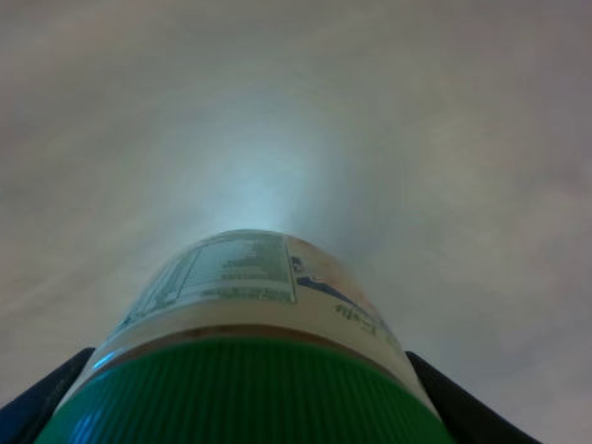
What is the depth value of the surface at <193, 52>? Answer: 15.4 inches, roughly.
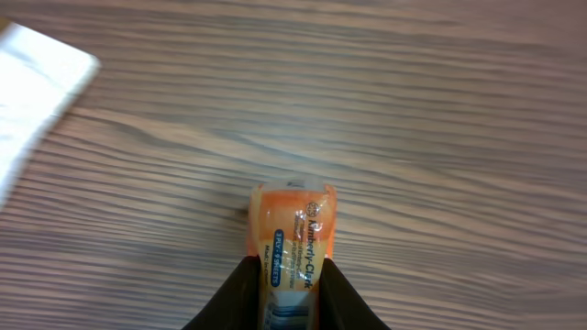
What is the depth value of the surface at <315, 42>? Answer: 8.1 inches, roughly.
